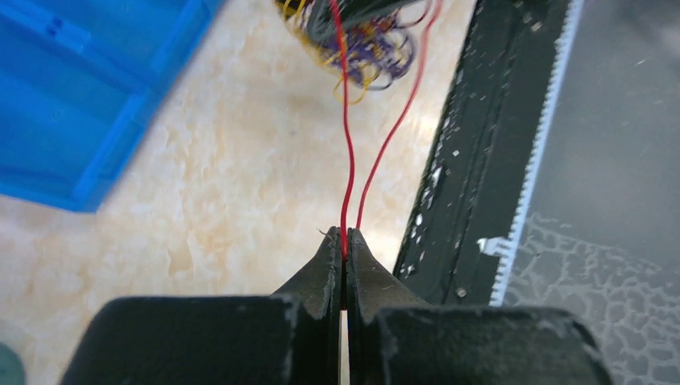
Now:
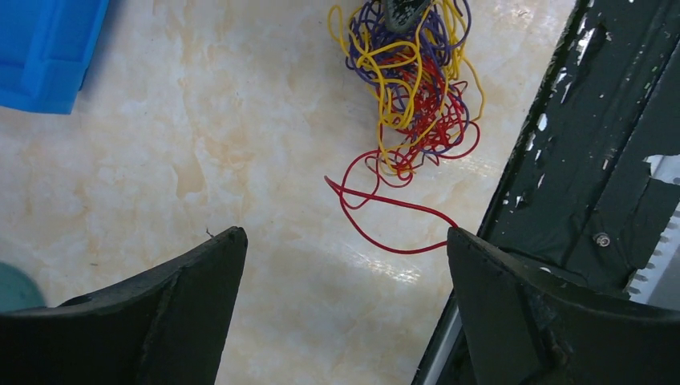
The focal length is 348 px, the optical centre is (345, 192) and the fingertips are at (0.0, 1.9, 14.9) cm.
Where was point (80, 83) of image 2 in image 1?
[107, 192]
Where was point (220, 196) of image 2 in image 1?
[204, 272]
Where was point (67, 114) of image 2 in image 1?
[94, 213]
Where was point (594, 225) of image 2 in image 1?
[455, 283]
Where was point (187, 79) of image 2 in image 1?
[186, 190]
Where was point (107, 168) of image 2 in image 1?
[111, 254]
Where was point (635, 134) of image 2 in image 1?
[469, 226]
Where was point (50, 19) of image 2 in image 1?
[105, 153]
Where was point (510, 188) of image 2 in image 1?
[404, 261]
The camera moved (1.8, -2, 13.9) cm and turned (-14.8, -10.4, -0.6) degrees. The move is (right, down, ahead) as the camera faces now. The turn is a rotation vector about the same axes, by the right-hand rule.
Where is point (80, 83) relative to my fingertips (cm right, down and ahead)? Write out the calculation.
In image 1: (107, 192)
Lens distortion: small
Corrected for the turn = (107, 192) rotated by (14.8, 10.4, 0.6) degrees = (185, 102)
Shift in x = 185 - 80 = 105 px
Pixels from centre = 185 - 345 = -160 px
Depth = (focal length * move right - pixels from centre * move ahead) / shift = (348 * 1.8 - (-160) * 13.9) / 105 = (626.4 - (-2224)) / 105 = 2850.4 / 105 = 27.1 cm
Right of the camera: about -21.0 cm
Down from the camera: about -8.6 cm
From the fingertips = (right, down, depth) - fingertips = (-21.0, -8.6, 27.1) - (0.0, 1.9, 14.9) = (-21.0, -10.5, 12.2) cm
Is that point where the fingertips would close? no
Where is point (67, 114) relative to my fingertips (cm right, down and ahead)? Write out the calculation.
In image 1: (94, 213)
Lens distortion: small
Corrected for the turn = (94, 213) rotated by (14.8, 10.4, 0.6) degrees = (177, 122)
Shift in x = 177 - 67 = 110 px
Pixels from centre = 177 - 345 = -168 px
Depth = (focal length * move right - pixels from centre * move ahead) / shift = (348 * 1.8 - (-168) * 13.9) / 110 = (626.4 - (-2335.2)) / 110 = 2961.6 / 110 = 26.9 cm
Right of the camera: about -21.8 cm
Down from the camera: about -6.2 cm
From the fingertips = (right, down, depth) - fingertips = (-21.8, -6.2, 26.9) - (0.0, 1.9, 14.9) = (-21.8, -8.1, 12.0) cm
Is that point where the fingertips would close? no
